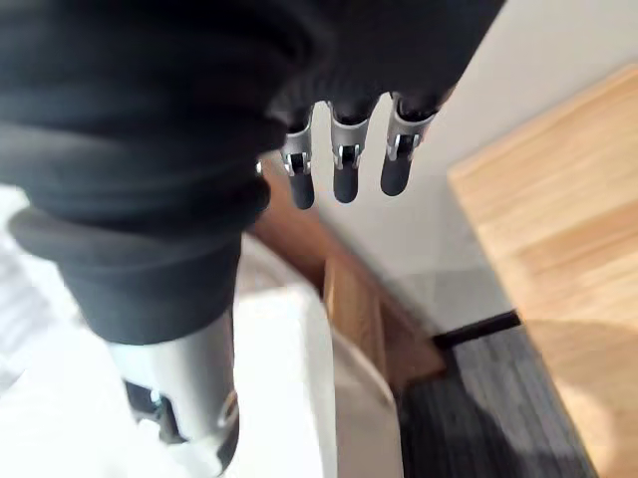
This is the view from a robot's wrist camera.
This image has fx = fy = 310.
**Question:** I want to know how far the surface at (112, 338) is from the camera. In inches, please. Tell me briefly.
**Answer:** The distance from the camera to the surface at (112, 338) is 3.3 inches.

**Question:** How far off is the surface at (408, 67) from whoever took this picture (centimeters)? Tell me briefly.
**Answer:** The surface at (408, 67) lies at roughly 7.9 centimeters from the camera.

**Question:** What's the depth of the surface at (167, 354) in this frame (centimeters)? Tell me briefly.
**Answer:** The depth of the surface at (167, 354) is 8.7 centimeters.

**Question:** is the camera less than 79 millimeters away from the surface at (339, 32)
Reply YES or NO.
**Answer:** YES

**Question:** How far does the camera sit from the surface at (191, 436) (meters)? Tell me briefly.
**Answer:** Seen from the camera, the surface at (191, 436) lies at a depth of 0.117 meters.

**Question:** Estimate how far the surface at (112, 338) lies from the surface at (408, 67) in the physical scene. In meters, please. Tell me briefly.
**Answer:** From the surface at (408, 67) to the surface at (112, 338) it is 0.104 meters.

